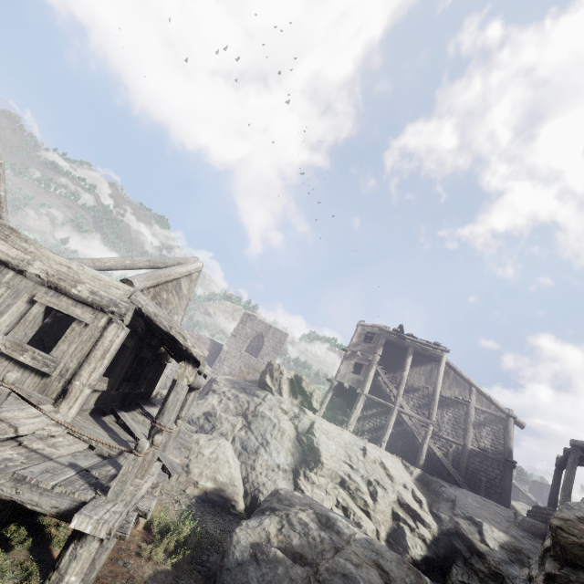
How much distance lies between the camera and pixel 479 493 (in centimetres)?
1702

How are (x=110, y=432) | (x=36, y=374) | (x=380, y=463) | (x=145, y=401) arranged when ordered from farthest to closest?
1. (x=380, y=463)
2. (x=145, y=401)
3. (x=110, y=432)
4. (x=36, y=374)

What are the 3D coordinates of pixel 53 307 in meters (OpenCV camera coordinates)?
(-5.46, 0.34, 6.69)

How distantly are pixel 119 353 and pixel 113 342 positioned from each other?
5.45 ft

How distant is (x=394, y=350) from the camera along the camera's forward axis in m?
25.0

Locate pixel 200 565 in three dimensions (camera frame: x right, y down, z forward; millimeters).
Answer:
(-2584, 7700, 8227)

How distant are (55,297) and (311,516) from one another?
8.78 metres

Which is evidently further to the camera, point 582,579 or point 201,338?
point 201,338

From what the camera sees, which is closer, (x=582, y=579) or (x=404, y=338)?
(x=582, y=579)

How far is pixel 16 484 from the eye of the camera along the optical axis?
3.83 metres

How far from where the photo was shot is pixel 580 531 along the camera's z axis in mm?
4234

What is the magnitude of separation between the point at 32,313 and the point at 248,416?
505 inches

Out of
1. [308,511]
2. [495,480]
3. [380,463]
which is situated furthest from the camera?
[495,480]

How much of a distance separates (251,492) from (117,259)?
37.8ft

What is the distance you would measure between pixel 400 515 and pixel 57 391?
15193 mm

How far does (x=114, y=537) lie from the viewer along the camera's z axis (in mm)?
3893

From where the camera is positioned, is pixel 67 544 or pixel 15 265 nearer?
pixel 67 544

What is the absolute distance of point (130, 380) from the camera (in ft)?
33.3

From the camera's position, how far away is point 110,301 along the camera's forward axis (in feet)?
23.2

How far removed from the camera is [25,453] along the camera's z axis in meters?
4.46

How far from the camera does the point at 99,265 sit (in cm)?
998

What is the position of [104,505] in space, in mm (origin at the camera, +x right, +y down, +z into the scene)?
(-2485, 2835, 3869)

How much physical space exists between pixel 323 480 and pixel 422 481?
22.7 feet
